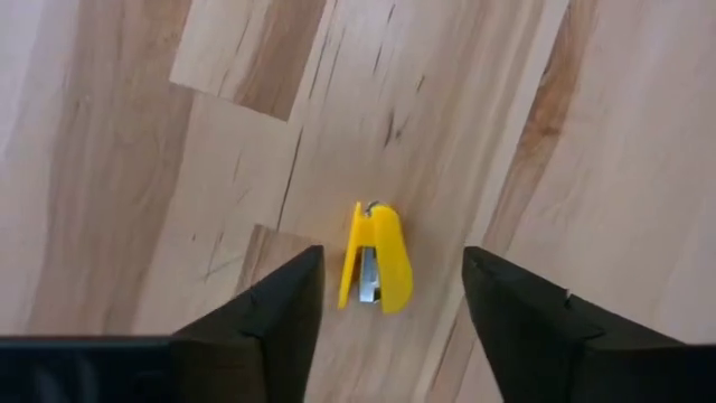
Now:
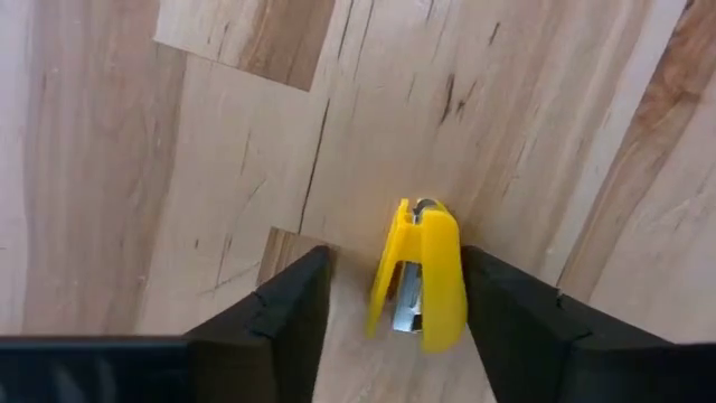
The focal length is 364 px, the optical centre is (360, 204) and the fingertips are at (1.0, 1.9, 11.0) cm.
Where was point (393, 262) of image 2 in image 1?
[354, 248]
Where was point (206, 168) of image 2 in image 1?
[205, 177]
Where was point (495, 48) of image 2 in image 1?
[421, 94]
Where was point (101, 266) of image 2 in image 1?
[111, 259]
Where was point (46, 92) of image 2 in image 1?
[78, 114]
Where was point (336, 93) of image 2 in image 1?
[307, 123]
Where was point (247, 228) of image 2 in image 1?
[236, 226]
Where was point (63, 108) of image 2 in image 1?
[93, 127]
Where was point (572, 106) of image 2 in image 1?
[476, 136]
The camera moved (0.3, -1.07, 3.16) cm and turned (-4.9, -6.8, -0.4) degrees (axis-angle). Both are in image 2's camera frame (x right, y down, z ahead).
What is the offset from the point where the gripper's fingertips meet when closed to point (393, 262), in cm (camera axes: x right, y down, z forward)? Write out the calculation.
Same point in image 1: (354, 248)
Lens distortion: small
Without the rotation = (354, 248) rotated by (4.9, 6.8, 0.4) degrees = (397, 217)
Disparity in y = 217 - 262 = -45 px
Pixels from centre = 217 - 204 = 13 px
Depth = (focal length × move down - pixels from centre × move ahead) / disparity = (364 × (-1.07) - 13 × 3.16) / (-45) = (-389.48 - 41.08) / (-45) = -430.56 / (-45) = 9.6 cm
Right of the camera = (x - centre x) × depth / focal length = (393 - 360) × 9.6 / 364 = 0.9 cm
Down from the camera = (y - centre y) × depth / focal length = (262 - 204) × 9.6 / 364 = 1.5 cm
From the fingertips = (right, down, depth) - fingertips = (0.9, 1.5, 9.6) - (1.0, 1.9, 11.0) = (-0.1, -0.4, -1.4) cm
Between the fingers? yes
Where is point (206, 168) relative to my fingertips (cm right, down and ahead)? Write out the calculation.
Same point in image 1: (205, 177)
Lens distortion: small
Without the rotation = (205, 177) rotated by (4.9, 6.8, 0.4) degrees = (253, 146)
Disparity in x = 253 - 206 = 47 px
Pixels from centre = 253 - 360 = -107 px
Depth = (focal length × move right - pixels from centre × move ahead) / disparity = (364 × 0.3 - (-107) × 3.16) / 47 = (109.2 - (-338.12)) / 47 = 447.32 / 47 = 9.5 cm
Right of the camera = (x - centre x) × depth / focal length = (206 - 360) × 9.5 / 364 = -4.0 cm
Down from the camera = (y - centre y) × depth / focal length = (168 - 204) × 9.5 / 364 = -0.9 cm
From the fingertips = (right, down, depth) - fingertips = (-4.0, -0.9, 9.5) - (1.0, 1.9, 11.0) = (-5.0, -2.8, -1.5) cm
Between the fingers? no
